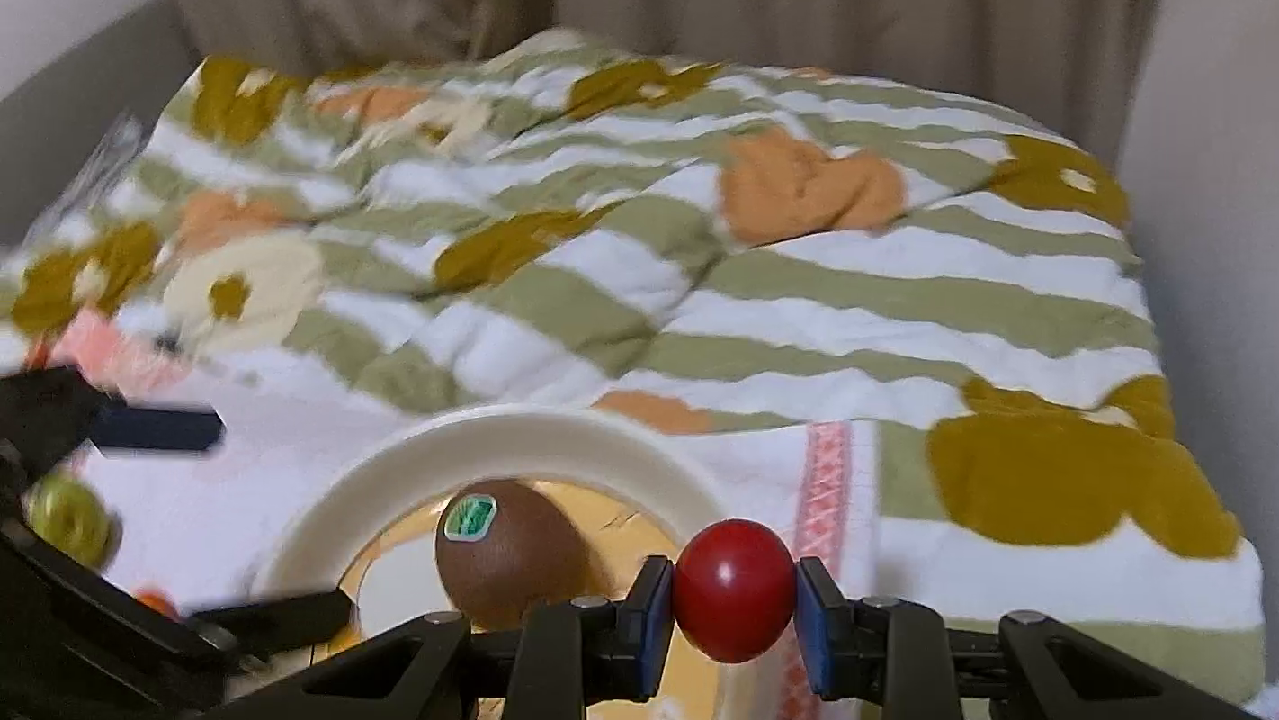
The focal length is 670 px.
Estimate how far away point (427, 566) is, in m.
0.247
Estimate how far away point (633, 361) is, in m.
0.600
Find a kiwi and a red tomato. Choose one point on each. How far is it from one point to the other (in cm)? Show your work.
Kiwi: at (506, 548), depth: about 20.9 cm
Red tomato: at (737, 568), depth: about 13.0 cm
Gap in the image plane: about 7.6 cm
Depth gap = 20.9 - 13.0 = 7.9 cm
Straight-line distance = sqrt(gap in the image plane^2 + depth gap^2) = sqrt(7.6^2 + 7.9^2) = 11.0 cm
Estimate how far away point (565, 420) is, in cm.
26.2
